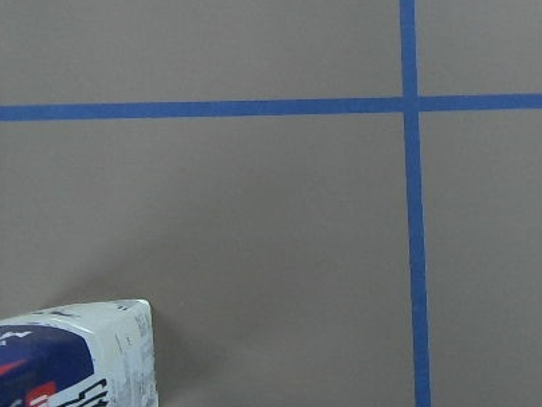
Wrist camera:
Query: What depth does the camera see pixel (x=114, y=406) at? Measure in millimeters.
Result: Approximately 310 mm
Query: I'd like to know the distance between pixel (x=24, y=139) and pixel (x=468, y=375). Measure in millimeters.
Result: Approximately 321 mm
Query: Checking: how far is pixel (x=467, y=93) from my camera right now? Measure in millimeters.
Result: Approximately 399 mm
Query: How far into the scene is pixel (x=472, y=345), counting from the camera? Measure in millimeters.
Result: Approximately 392 mm
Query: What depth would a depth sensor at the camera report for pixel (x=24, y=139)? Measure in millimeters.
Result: Approximately 413 mm
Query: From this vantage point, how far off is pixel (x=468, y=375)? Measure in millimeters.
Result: Approximately 392 mm
